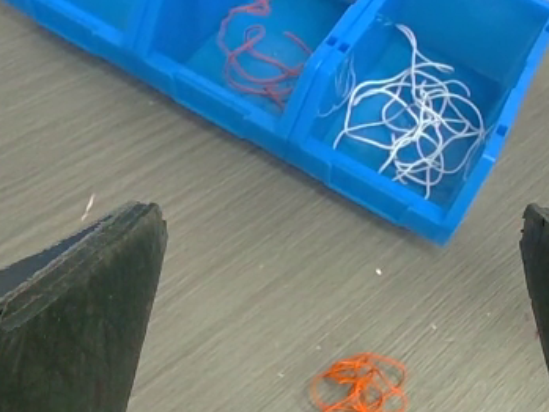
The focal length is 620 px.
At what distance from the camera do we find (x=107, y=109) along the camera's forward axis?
1.838 ft

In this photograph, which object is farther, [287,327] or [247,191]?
[247,191]

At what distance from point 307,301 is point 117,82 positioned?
26.4 centimetres

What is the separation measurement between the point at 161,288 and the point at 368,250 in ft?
0.551

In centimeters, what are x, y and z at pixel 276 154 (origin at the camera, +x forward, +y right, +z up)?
(53.2, 0.2, 4.4)

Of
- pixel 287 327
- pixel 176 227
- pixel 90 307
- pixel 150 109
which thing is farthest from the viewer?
pixel 150 109

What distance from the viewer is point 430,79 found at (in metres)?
0.600

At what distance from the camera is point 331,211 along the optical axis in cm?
53.3

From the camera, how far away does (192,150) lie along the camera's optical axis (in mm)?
549

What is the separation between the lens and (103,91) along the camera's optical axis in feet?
1.866

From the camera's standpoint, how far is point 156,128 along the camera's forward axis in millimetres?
556

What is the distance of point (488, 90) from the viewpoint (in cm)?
60.6

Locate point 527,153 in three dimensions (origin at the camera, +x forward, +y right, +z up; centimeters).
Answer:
(58.0, 24.8, 5.1)

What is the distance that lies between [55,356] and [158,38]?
0.456 m

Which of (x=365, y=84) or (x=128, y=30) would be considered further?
(x=365, y=84)

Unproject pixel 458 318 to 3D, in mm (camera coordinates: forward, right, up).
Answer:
(498, 149, -91)

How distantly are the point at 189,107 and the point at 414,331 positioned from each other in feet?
0.873

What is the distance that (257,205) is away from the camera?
530mm

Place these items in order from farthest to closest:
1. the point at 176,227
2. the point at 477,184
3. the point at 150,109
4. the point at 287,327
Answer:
the point at 150,109 → the point at 176,227 → the point at 287,327 → the point at 477,184

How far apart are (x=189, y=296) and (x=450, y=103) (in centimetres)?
30.7

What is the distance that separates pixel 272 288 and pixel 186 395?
0.099 m

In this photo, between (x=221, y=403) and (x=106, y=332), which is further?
(x=221, y=403)

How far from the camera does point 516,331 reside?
496 millimetres
